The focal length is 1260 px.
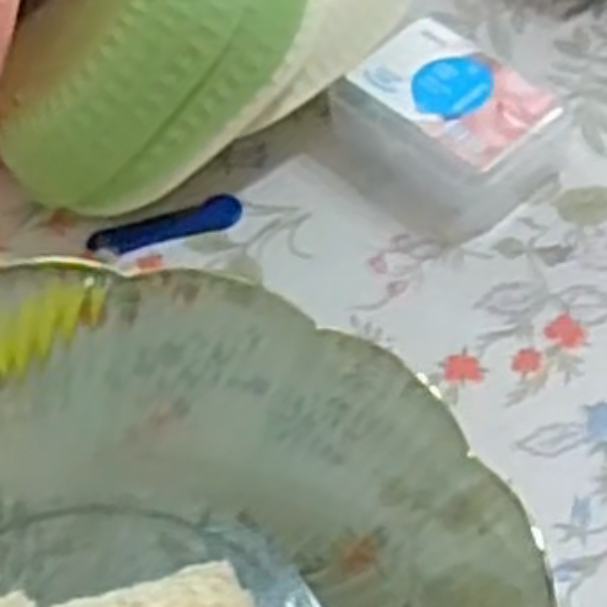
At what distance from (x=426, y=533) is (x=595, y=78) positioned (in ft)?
0.76

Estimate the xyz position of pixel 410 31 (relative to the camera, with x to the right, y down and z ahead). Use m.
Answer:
(0.045, -0.114, 0.523)

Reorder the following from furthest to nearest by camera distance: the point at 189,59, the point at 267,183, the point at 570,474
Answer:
the point at 267,183, the point at 189,59, the point at 570,474

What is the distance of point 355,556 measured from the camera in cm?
41.7

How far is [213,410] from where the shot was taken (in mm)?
470

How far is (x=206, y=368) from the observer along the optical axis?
480mm

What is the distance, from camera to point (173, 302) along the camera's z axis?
480 mm

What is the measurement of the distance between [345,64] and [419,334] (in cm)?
12.1

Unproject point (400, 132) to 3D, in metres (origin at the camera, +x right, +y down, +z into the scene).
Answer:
(0.038, -0.068, 0.496)

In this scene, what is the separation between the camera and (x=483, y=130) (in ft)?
1.59

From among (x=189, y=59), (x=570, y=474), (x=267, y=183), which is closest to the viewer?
(x=570, y=474)

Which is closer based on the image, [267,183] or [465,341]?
[465,341]

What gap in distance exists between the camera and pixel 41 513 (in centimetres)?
44.6

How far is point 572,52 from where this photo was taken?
55.5cm

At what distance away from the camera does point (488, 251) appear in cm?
49.0

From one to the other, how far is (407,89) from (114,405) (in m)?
0.17

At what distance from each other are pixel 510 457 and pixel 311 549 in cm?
7.5

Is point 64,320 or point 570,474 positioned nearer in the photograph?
point 570,474

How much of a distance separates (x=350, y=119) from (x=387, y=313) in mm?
92

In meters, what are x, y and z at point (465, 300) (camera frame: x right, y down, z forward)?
(0.062, -0.001, 0.477)

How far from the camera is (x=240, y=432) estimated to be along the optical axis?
462mm

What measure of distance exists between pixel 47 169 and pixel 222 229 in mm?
73
